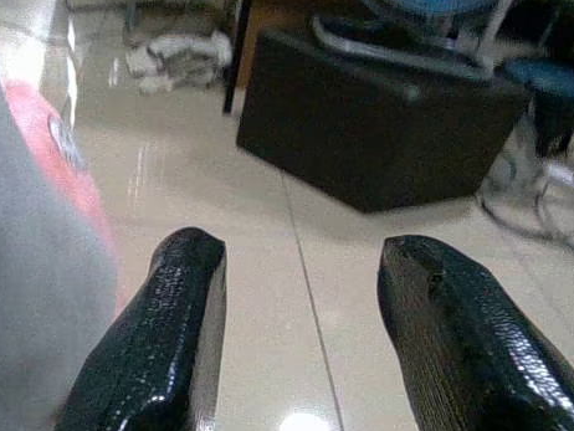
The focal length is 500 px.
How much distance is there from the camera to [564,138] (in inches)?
48.37

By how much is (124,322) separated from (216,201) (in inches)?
36.76

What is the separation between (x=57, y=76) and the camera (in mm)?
1239

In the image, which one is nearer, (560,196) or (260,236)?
(260,236)

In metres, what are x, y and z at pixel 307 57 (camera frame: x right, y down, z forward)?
(0.039, -0.305, 0.971)

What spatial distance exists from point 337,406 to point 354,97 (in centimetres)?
54.9

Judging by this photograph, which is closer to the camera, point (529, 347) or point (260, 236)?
point (529, 347)

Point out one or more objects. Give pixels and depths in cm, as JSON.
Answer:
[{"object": "pink pillow", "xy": [65, 168], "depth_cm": 55.3}]

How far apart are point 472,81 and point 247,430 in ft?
2.510

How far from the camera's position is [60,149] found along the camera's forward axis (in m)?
0.553

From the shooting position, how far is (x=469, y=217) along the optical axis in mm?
1149

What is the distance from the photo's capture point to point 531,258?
1.079 metres

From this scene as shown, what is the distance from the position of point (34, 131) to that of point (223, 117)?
761 millimetres

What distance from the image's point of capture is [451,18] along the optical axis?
98.1cm

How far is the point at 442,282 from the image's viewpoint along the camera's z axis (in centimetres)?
7.5

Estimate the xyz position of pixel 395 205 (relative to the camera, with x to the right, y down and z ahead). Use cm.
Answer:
(23.1, -2.1, 108.6)

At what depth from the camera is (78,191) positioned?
22.44 inches

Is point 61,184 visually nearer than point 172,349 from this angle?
No
